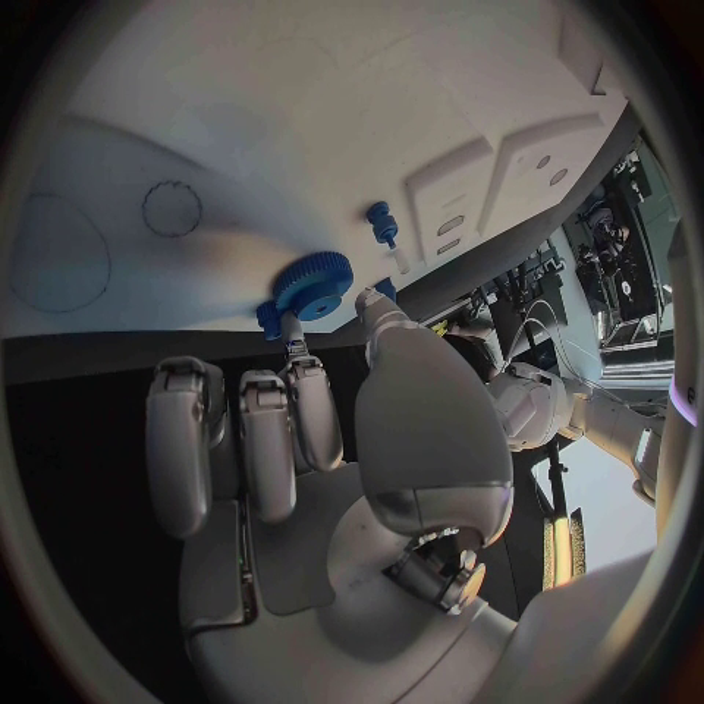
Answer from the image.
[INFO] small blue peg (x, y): x=383, y=220
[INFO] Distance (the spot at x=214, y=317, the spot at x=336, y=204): 11 centimetres
